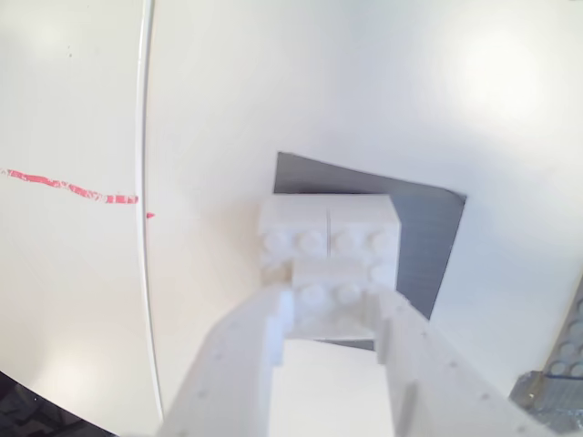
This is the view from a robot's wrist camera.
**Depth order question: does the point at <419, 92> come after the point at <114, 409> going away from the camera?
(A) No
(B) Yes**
(A) No

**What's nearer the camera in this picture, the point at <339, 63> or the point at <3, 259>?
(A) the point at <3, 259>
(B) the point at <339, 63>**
(B) the point at <339, 63>

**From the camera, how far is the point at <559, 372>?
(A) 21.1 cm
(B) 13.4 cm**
(B) 13.4 cm

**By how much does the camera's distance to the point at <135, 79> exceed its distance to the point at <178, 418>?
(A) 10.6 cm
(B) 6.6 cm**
(B) 6.6 cm

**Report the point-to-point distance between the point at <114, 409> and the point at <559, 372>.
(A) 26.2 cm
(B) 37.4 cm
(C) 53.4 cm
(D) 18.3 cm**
(D) 18.3 cm

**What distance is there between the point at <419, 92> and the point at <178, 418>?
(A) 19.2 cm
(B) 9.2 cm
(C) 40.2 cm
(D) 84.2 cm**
(B) 9.2 cm

